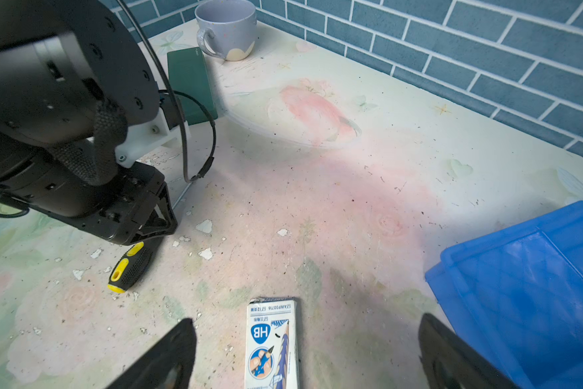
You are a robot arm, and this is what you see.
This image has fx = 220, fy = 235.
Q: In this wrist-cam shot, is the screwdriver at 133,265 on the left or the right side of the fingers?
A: left
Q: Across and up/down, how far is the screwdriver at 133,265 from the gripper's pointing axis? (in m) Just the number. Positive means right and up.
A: -0.18, -0.08
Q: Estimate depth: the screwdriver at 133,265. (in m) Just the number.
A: 0.24
